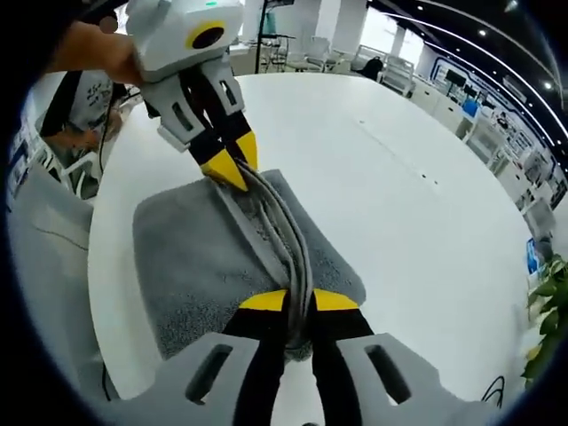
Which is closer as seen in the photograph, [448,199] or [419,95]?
[448,199]

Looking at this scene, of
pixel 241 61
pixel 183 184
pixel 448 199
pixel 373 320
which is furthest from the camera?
pixel 241 61

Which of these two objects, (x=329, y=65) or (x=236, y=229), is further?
(x=329, y=65)

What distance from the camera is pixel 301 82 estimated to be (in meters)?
0.56

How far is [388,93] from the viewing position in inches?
27.44

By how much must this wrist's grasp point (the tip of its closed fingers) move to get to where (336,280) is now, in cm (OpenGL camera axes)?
(2.8, -1.1, -3.1)

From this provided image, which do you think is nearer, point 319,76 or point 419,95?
point 319,76

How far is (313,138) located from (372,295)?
275mm

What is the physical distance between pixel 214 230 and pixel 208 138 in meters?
0.08

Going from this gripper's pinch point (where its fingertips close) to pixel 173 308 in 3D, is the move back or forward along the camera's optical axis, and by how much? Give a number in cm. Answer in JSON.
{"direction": "back", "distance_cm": 1.9}

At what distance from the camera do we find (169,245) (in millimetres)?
138

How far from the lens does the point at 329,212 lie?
0.23m

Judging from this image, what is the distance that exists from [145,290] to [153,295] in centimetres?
1.0

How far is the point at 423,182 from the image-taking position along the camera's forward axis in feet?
0.97

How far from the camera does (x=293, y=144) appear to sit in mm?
307

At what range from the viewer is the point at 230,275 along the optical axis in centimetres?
13.3

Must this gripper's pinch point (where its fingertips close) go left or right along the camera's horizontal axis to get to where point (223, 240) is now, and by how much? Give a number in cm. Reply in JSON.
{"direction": "left", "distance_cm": 7.1}

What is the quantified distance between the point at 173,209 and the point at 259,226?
0.09 metres

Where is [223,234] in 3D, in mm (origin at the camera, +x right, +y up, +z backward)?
(-60, -24, -153)

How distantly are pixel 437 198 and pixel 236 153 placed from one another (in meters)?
0.34

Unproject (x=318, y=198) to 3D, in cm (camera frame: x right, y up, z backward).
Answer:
(3.2, 1.2, -23.9)

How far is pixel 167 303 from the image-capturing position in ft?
0.36

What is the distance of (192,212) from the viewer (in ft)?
0.52

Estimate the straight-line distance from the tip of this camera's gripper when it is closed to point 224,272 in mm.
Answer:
66

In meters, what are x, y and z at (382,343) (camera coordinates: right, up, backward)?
(0.032, -0.050, -0.049)

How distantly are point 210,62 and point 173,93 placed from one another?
46 mm

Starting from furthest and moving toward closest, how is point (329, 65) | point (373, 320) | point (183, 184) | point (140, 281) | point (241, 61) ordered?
point (329, 65) → point (241, 61) → point (183, 184) → point (373, 320) → point (140, 281)
